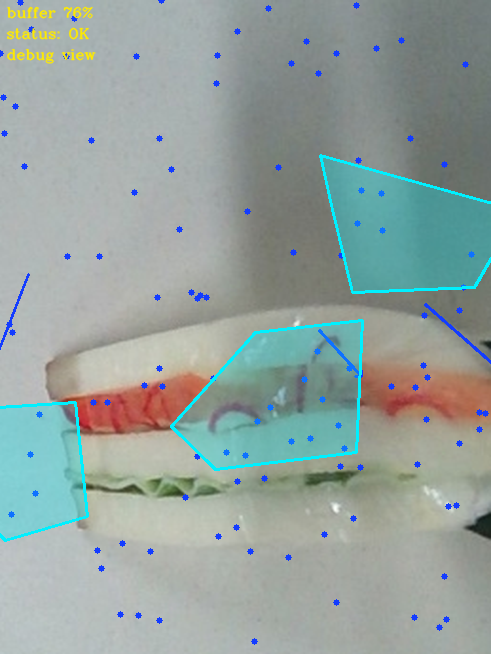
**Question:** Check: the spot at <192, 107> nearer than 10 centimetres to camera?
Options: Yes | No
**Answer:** No

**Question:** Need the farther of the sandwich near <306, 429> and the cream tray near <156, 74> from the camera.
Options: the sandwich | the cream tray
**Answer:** the cream tray

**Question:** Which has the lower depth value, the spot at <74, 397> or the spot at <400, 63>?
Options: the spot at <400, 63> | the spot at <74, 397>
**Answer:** the spot at <74, 397>

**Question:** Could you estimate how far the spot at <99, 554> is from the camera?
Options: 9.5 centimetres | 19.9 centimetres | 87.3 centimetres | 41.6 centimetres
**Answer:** 19.9 centimetres

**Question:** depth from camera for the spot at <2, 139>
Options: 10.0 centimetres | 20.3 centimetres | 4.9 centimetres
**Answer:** 20.3 centimetres

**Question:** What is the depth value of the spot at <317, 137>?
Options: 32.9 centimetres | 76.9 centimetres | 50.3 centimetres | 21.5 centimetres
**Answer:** 21.5 centimetres

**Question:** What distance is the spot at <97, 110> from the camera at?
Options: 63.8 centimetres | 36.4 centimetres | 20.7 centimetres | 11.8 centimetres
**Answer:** 20.7 centimetres

